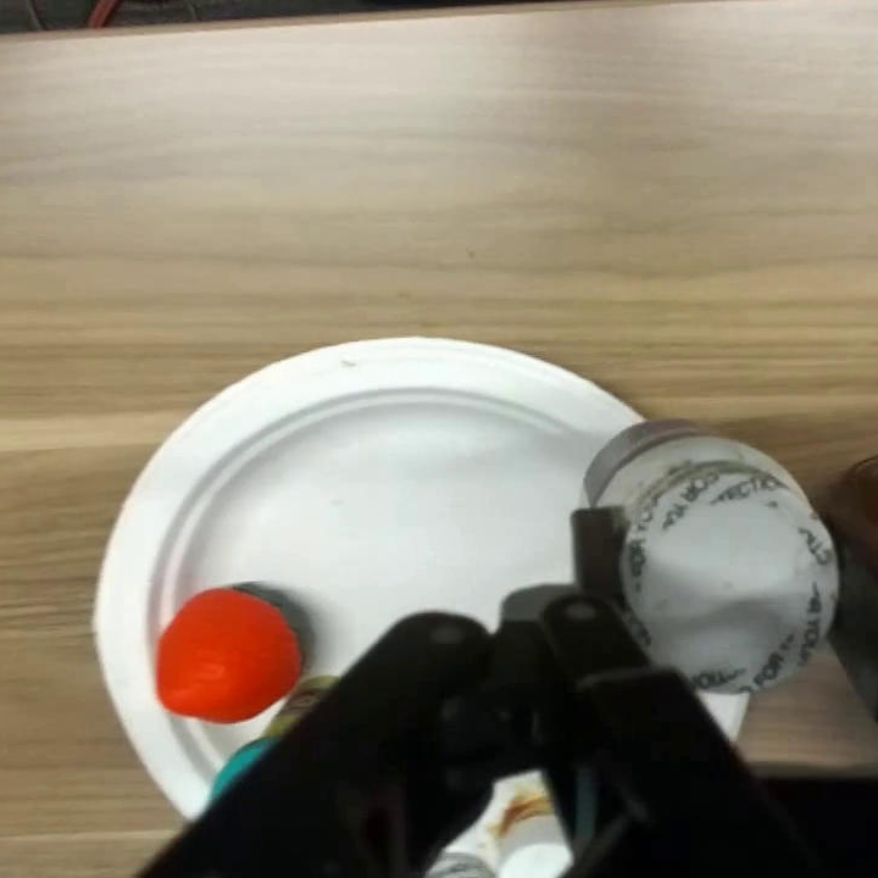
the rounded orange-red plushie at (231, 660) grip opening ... 4.5 centimeters
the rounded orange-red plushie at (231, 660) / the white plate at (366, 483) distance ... 7.0 centimeters
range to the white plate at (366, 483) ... 30.4 centimeters
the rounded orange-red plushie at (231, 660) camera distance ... 28.1 centimeters
